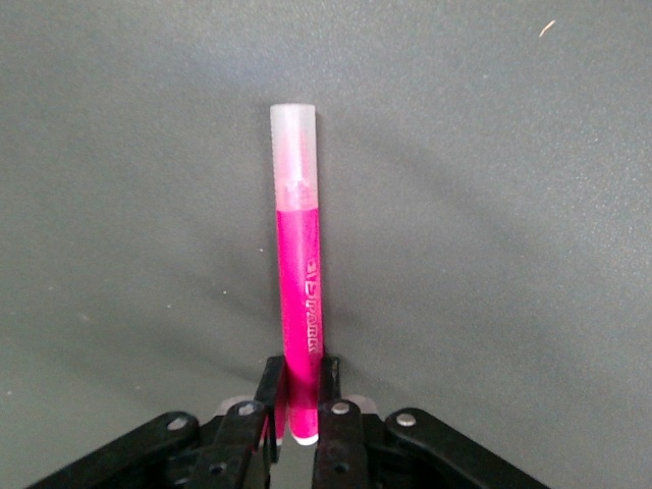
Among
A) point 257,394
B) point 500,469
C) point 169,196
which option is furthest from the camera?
point 169,196

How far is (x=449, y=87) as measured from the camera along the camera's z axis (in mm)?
133

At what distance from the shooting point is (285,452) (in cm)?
18.0

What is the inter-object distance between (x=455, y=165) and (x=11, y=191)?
176 millimetres

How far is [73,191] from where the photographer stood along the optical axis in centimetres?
15.8

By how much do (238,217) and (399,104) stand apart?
0.073m

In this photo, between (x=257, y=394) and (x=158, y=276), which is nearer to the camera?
(x=257, y=394)

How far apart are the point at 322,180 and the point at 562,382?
125 millimetres

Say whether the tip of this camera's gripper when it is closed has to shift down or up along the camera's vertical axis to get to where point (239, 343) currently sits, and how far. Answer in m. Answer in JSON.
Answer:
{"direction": "up", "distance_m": 0.022}

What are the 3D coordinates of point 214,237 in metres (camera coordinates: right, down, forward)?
(-0.045, -0.004, 0.156)

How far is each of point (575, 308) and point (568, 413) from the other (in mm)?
46

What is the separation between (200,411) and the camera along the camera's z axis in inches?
7.04

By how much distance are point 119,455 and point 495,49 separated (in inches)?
6.38

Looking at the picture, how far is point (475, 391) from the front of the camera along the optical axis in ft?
0.531

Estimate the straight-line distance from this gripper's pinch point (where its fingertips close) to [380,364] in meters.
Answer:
0.035

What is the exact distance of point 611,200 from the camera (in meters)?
0.137

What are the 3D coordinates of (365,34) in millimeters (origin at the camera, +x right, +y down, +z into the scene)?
(12, -72, 132)

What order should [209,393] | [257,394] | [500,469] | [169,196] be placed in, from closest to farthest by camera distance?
[500,469], [257,394], [169,196], [209,393]

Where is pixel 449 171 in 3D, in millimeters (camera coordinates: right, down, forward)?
(43, -28, 140)

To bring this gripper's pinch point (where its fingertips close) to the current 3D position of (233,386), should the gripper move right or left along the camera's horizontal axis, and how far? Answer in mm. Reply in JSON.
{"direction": "left", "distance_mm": 32}

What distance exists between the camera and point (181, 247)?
6.26 inches

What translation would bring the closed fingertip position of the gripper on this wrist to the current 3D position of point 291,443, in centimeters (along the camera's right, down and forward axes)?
(-0.7, 2.6, 1.4)

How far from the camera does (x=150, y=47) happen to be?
0.140 metres

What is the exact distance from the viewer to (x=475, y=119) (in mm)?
135

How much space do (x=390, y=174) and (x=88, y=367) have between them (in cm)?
16.0

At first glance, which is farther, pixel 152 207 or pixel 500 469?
pixel 152 207

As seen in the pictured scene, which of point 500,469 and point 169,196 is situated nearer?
point 500,469
